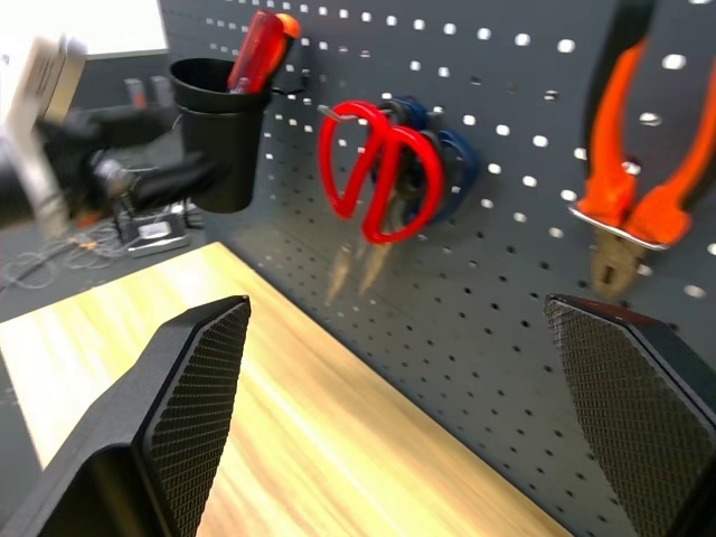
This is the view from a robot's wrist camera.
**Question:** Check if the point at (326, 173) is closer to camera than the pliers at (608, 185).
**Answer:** no

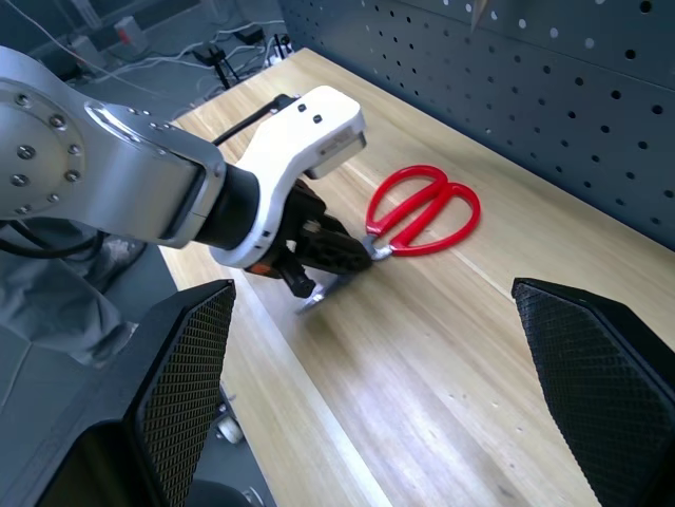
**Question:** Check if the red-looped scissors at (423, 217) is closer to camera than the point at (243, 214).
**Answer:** no

